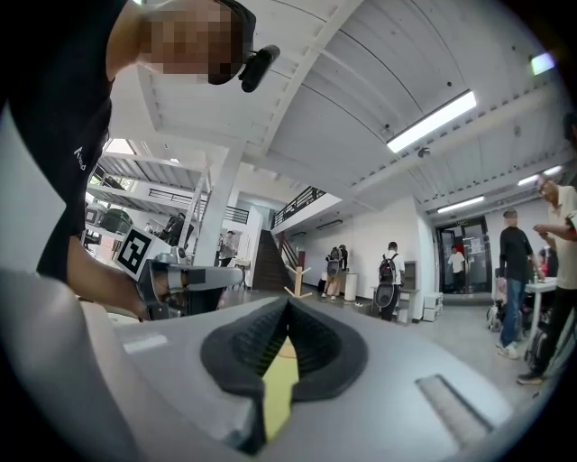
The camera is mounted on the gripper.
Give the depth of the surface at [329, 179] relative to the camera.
Approximately 2.68 meters
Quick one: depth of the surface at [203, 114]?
Approximately 1.48 meters
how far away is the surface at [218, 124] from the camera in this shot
Approximately 1.69 meters
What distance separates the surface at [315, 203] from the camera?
Approximately 4.07 meters
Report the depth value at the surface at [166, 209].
Approximately 1.23 meters
